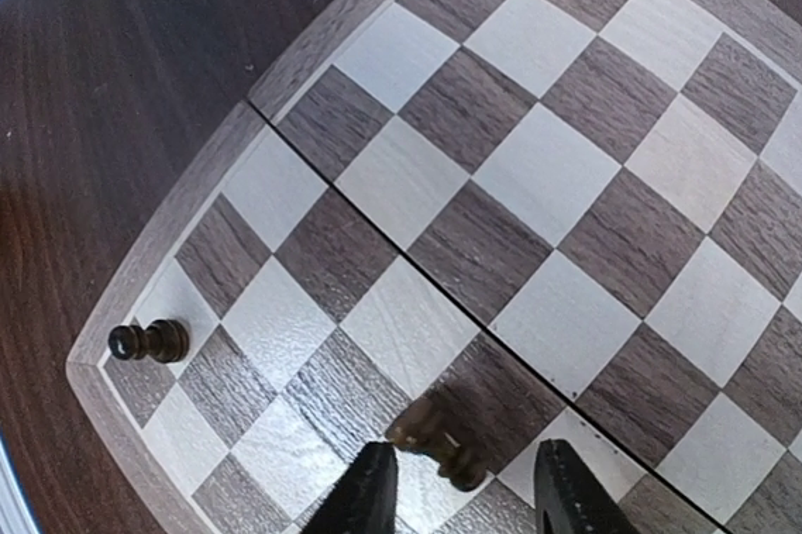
1. distance left right from fingers to the small dark brown turned pawn at (164,340)? Round it. Use a full sentence.
The lateral shift required before the jaws line up with the small dark brown turned pawn at (164,340) is 4 inches to the left.
2. The small dark brown turned pawn at (164,340) is how far from the camera? Round it. Use a full sentence.
Looking through the camera, the small dark brown turned pawn at (164,340) is about 5 inches away.
